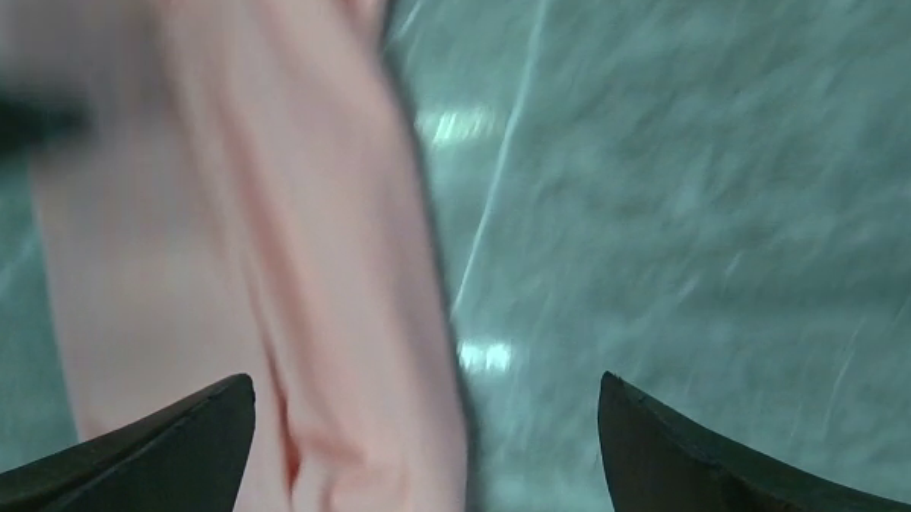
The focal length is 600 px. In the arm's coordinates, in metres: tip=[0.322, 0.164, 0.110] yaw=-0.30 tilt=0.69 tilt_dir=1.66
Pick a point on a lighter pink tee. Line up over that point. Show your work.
Lighter pink tee: pixel (238, 228)
Where the gripper would land: (508, 306)
Gap right in the image ≈ -0.122 m
Gap up in the image ≈ 0.029 m
Image right, in the arm's axes = (cos(yaw), sin(yaw)) = (cos(-0.30), sin(-0.30)) = (0.955, -0.296)
Image up, in the arm's axes = (-sin(yaw), cos(yaw)) = (0.296, 0.955)
Move = gap right · image right + gap up · image up = -0.122 · (0.955, -0.296) + 0.029 · (0.296, 0.955) = (-0.108, 0.064) m
Goal = tip + move = (0.322, 0.164) + (-0.108, 0.064) = (0.214, 0.228) m
Distance to move = √((-0.108)² + 0.064²) = 0.126 m
Lined up to begin with (within 0.02 m)? 0.126 ≥ 0.02, so no
